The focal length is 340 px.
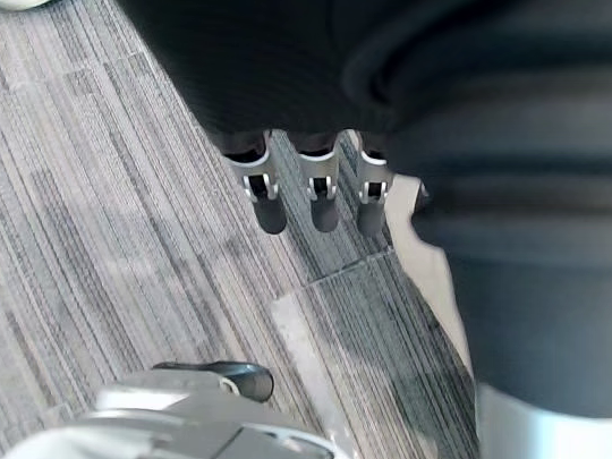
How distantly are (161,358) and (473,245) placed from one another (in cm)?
54.2

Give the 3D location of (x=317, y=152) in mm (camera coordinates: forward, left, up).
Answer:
(145, -5, 32)

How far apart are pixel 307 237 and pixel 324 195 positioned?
400 mm

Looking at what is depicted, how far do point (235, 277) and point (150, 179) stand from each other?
20.6 centimetres

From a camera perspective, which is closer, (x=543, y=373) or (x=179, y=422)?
(x=543, y=373)

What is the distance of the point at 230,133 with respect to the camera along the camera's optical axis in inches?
3.84

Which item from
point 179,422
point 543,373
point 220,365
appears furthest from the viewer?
point 220,365

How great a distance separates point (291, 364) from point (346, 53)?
520mm

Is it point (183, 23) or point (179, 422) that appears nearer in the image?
point (183, 23)

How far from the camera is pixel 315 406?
1.680 feet

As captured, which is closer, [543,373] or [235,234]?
[543,373]

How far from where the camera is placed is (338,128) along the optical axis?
0.084 metres

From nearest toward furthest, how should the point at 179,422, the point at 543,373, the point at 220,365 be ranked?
the point at 543,373 → the point at 179,422 → the point at 220,365

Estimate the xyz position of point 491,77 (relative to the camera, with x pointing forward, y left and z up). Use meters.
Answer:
(0.052, -0.028, 0.023)

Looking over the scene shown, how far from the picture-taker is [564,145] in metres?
0.048

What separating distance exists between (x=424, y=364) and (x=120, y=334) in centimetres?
47.4

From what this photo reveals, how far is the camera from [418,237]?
69 mm

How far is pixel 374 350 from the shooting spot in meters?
0.543

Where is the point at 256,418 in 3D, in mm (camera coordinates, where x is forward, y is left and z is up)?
(188, 27, -106)

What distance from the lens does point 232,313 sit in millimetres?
534

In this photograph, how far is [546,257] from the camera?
0.170 ft

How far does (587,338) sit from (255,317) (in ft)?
1.678

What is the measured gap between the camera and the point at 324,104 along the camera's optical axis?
77mm
